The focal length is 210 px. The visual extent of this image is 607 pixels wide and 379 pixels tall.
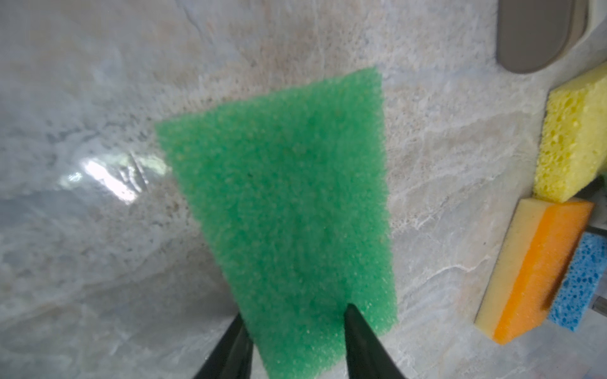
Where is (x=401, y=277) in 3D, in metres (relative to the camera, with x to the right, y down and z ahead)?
(0.066, 0.049, 0.136)

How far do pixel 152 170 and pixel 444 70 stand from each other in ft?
0.436

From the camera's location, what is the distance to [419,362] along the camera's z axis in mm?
177

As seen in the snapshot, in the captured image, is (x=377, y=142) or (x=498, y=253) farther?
(x=498, y=253)

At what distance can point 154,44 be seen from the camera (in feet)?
0.204

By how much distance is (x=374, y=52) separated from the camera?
88 millimetres

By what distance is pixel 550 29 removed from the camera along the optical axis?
0.093 m

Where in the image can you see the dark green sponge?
[282,197]

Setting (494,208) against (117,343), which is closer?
(117,343)

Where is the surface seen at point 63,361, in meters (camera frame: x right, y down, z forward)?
(-0.085, 0.056, 0.076)

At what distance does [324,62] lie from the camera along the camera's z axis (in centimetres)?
8.1

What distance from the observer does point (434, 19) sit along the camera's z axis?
0.093 metres

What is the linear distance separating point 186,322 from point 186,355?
16 millimetres

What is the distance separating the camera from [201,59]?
6.7 cm

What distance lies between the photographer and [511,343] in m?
0.248

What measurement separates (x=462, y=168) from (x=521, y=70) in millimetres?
50

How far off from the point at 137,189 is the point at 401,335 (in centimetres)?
18.2

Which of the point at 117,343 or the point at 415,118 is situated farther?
the point at 415,118
